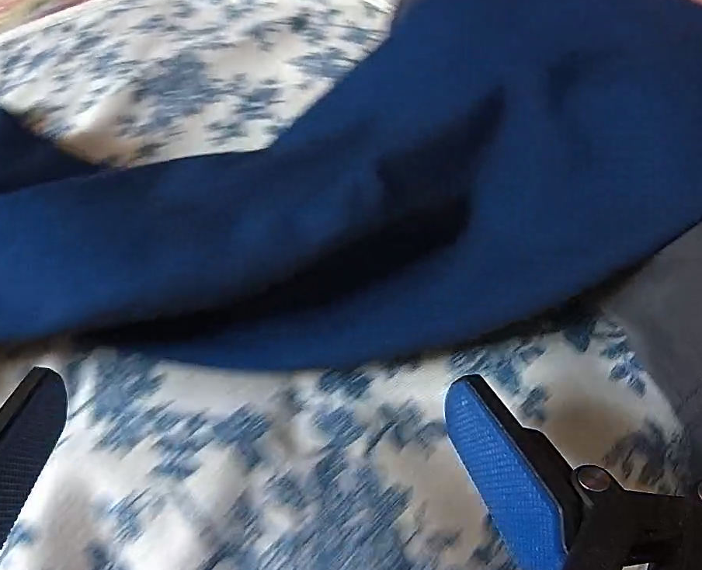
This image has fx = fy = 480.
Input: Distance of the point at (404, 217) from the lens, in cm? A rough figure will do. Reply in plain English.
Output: The depth of the point at (404, 217) is 14 cm.
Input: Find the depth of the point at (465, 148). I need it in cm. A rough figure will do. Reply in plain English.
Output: The distance from the camera to the point at (465, 148) is 14 cm.
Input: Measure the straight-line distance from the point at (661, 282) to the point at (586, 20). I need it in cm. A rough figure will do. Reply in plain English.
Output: A string stretched from the point at (661, 282) to the point at (586, 20) would measure 9 cm.
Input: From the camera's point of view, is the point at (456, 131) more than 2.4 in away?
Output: yes
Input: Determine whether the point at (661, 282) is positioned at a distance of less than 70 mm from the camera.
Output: no
